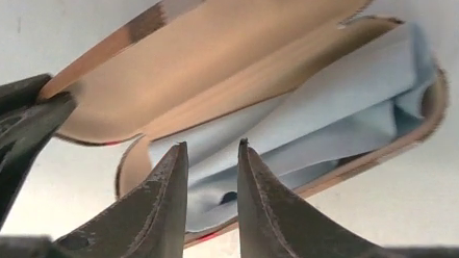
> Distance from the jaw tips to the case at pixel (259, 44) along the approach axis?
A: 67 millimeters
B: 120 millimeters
A
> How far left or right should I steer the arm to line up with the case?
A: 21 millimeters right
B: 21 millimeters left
A
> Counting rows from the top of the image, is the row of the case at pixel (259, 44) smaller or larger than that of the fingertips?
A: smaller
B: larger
A
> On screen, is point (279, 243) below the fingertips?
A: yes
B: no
A
